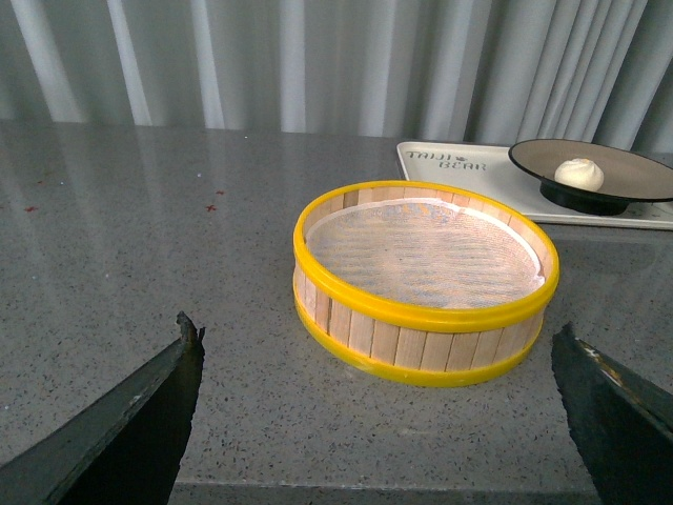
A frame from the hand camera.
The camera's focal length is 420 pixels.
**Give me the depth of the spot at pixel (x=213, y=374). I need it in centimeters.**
29.9 centimeters

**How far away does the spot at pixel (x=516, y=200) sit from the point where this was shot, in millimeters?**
584 millimeters

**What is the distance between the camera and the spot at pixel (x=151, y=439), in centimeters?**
7.6 centimeters

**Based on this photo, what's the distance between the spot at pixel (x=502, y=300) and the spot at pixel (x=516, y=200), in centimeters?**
29.4 centimeters

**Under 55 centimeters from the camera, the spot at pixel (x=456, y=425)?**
Yes

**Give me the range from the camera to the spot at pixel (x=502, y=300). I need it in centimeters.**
34.1 centimeters

